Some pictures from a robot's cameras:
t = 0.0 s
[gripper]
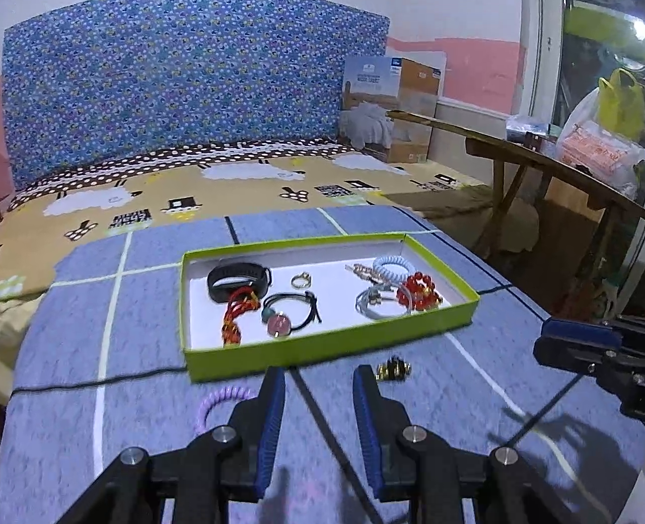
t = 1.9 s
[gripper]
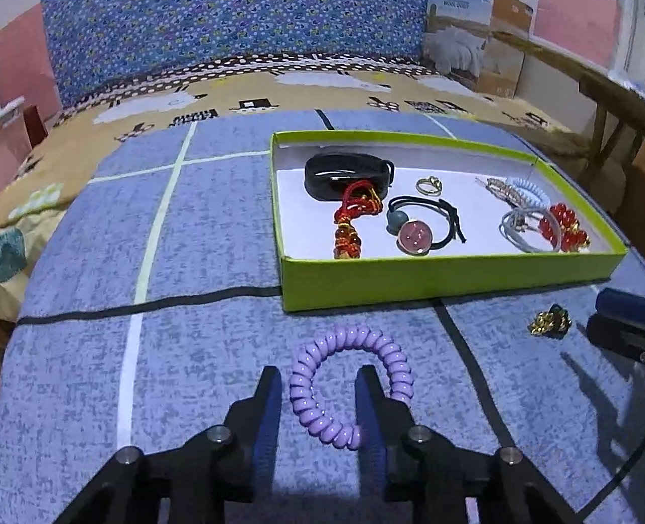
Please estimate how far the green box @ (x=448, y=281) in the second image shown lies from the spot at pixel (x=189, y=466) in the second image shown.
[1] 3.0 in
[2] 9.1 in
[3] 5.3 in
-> 3
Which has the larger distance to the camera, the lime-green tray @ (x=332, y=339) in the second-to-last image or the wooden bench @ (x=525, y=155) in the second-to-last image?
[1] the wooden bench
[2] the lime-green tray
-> 1
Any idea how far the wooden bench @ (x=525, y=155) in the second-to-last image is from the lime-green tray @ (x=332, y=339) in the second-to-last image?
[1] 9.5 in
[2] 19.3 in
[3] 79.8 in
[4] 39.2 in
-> 2
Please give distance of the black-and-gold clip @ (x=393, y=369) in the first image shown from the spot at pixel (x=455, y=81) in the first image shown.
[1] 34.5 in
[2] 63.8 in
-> 2
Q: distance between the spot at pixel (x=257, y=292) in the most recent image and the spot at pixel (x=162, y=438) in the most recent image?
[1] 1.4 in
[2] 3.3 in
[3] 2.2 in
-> 2
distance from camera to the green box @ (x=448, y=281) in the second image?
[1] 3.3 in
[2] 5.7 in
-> 2
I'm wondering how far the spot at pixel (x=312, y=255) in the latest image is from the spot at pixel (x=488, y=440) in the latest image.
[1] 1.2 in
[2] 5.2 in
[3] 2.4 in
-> 2
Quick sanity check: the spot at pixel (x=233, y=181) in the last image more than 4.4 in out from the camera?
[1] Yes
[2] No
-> 1
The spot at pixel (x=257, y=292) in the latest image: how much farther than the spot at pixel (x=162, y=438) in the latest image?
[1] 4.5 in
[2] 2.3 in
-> 2
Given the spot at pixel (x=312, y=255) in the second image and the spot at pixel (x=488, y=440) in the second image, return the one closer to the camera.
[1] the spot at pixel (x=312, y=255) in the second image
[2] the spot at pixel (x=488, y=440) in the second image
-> 2
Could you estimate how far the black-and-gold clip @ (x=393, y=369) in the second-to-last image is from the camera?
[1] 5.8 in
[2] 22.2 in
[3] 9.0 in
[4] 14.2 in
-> 3
